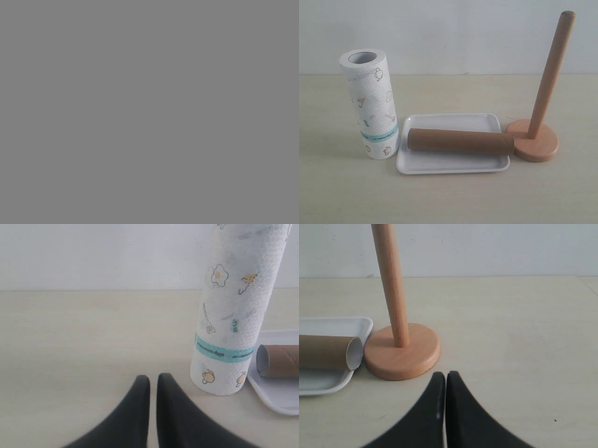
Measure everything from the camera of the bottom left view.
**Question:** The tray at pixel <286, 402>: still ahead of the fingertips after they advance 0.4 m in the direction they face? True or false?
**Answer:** False

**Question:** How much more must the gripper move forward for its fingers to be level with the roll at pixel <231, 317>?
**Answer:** 0.188 m

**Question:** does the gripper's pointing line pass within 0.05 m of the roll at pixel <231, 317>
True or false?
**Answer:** False

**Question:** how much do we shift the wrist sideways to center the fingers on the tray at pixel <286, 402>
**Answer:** 0.181 m to the right

